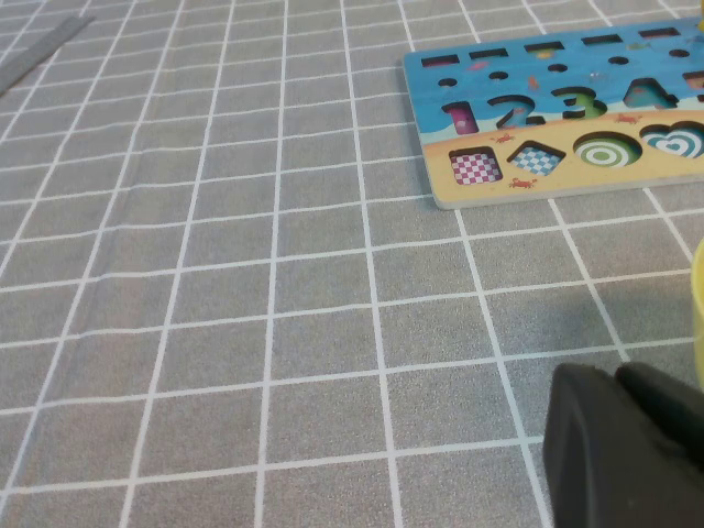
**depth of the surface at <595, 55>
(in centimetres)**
Its depth is about 44.7 centimetres.

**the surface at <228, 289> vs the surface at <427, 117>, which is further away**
My answer is the surface at <427, 117>.

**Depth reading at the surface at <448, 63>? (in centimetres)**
I'd estimate 47.2 centimetres.

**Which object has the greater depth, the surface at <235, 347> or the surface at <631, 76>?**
Probably the surface at <631, 76>.

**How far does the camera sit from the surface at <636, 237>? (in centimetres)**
That's 31.7 centimetres.

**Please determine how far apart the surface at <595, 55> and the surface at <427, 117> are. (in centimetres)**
Roughly 13.0 centimetres in a straight line.

